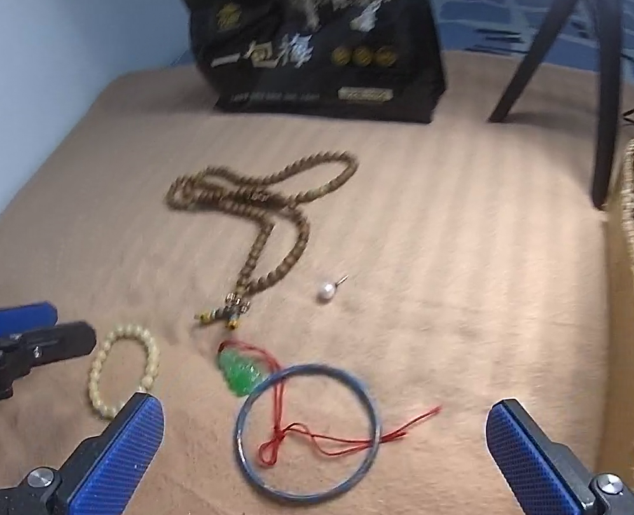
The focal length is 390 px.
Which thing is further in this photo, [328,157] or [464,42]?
[464,42]

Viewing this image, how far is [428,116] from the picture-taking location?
0.300 m

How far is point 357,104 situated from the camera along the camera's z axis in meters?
0.319

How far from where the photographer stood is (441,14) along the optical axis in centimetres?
52.2

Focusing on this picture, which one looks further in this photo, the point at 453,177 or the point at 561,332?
the point at 453,177

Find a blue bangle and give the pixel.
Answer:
[309,433]

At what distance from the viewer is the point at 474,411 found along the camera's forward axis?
6.27 inches

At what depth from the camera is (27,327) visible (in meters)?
0.204

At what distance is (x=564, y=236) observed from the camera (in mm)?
208

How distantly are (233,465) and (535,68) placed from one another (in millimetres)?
335

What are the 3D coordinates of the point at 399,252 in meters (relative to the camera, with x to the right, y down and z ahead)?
(0.048, -0.003, 0.227)

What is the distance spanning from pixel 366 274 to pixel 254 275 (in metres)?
0.069

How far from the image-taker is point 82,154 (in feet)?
1.414

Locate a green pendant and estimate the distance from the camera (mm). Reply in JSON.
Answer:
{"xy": [242, 372], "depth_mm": 199}

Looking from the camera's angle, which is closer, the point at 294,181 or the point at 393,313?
the point at 393,313

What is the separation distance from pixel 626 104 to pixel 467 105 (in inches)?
7.12

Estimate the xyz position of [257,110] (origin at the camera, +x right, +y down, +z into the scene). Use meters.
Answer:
(-0.061, -0.150, 0.376)

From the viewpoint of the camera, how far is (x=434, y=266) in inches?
8.49

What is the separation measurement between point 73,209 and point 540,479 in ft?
1.414
